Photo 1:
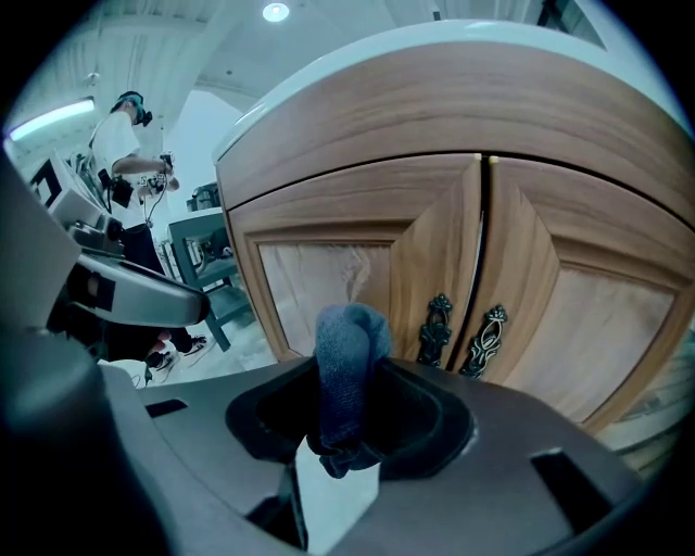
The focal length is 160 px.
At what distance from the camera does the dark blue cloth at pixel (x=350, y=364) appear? Close to 85 mm.
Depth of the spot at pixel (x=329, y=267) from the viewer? Depth: 142 mm.
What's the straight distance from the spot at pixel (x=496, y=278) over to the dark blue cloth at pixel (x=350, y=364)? 95 mm
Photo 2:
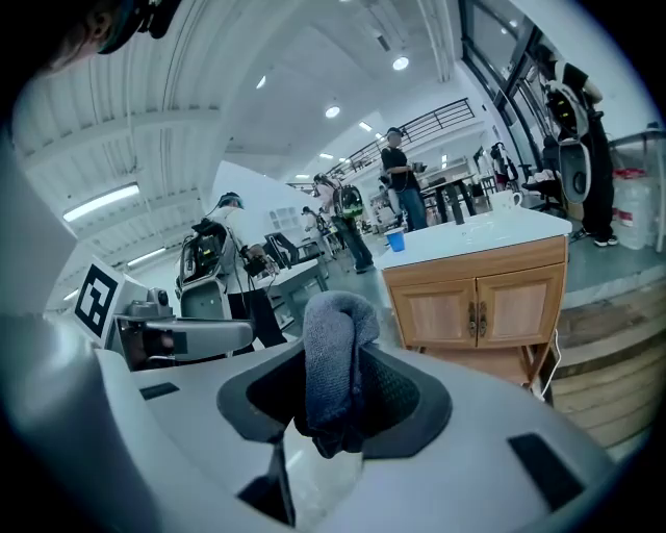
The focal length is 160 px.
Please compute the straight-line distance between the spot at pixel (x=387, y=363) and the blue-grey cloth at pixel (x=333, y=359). About 30 mm, straight-line.
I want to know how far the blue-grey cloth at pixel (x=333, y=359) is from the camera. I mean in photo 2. Estimated at 80 mm.
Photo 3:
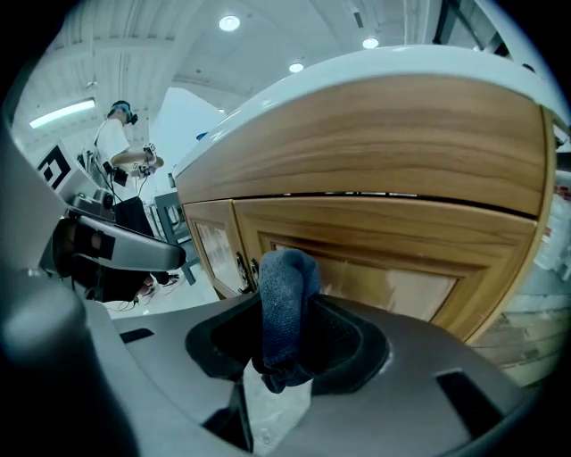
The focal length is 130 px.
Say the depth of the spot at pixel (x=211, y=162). 158 mm.
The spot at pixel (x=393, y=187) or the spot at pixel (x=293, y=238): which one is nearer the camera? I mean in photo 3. The spot at pixel (x=393, y=187), it seems.
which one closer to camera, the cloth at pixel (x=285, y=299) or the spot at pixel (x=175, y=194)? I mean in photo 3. the cloth at pixel (x=285, y=299)
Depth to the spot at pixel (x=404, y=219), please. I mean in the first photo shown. Close to 89 mm.
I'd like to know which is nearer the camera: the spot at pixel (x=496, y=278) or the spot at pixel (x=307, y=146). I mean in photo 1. the spot at pixel (x=496, y=278)
